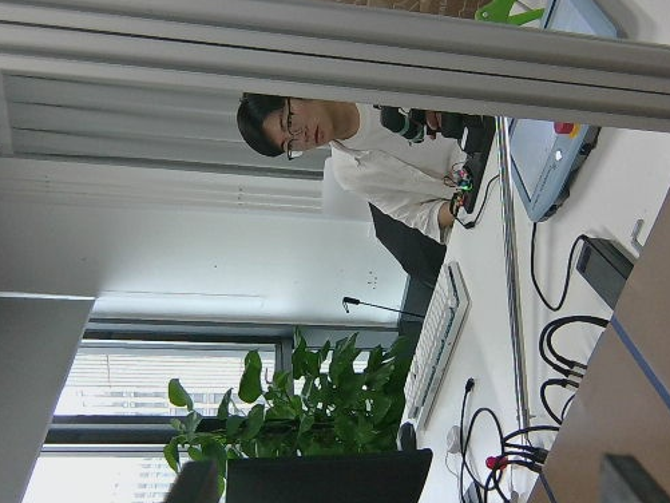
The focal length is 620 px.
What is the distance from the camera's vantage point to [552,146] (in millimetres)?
842

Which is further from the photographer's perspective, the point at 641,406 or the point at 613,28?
the point at 613,28

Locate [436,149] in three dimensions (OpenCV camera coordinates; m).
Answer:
(0.268, -0.269, 1.627)

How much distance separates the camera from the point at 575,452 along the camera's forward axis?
670mm

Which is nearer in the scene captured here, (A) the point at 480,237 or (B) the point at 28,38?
(B) the point at 28,38

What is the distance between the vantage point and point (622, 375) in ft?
1.946

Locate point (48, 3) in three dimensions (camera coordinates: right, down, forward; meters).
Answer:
(-0.179, -0.155, 0.394)

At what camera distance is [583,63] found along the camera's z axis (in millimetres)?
437

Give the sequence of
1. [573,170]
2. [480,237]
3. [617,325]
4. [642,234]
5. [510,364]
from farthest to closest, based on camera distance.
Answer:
[480,237], [510,364], [573,170], [642,234], [617,325]

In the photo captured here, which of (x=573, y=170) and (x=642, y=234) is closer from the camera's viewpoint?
(x=642, y=234)

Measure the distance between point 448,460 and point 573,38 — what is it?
104.4 cm

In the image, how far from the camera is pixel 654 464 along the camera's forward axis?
0.539 meters

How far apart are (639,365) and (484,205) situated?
2.078ft

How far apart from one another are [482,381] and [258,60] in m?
0.876

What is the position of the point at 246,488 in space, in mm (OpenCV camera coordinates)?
(-134, 362, 958)

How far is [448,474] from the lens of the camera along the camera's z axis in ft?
4.231

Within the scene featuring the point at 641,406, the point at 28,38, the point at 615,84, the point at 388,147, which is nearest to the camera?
the point at 28,38

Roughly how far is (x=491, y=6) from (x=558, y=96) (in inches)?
21.70

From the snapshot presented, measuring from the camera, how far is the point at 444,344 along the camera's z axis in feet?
4.297

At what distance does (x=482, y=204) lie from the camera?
3.894 feet

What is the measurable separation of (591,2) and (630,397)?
48.4 centimetres

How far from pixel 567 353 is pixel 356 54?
0.575m

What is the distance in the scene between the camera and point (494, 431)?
1.075m
